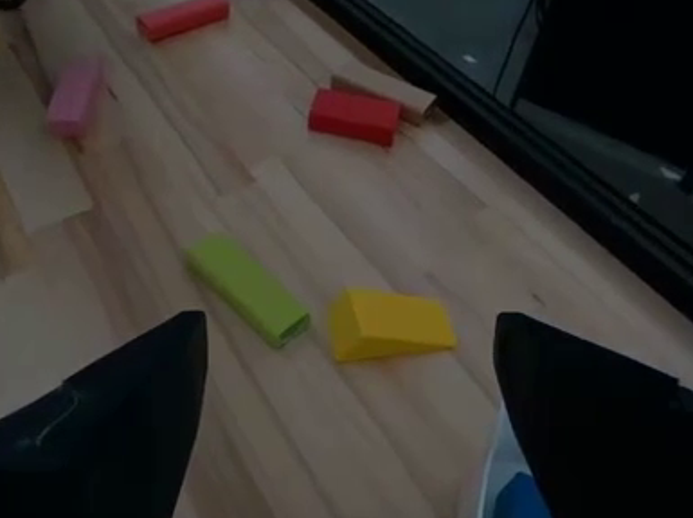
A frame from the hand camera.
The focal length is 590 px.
[request] Imagine arms parked at each side of the frame. Which arm, left or right, would need to stretch more to reach the pink bar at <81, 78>?
[reply] right
[request] Cutting a strip off one side of this photo to lose the green block at <220, 261> but keep the pink bar, which side should I cut, right or left?
[reply] right
[request] In a left-right flipped copy of this picture, which side would the yellow block at <386, 322> be on relative to the green block at <220, 261>, right or left?
[reply] left
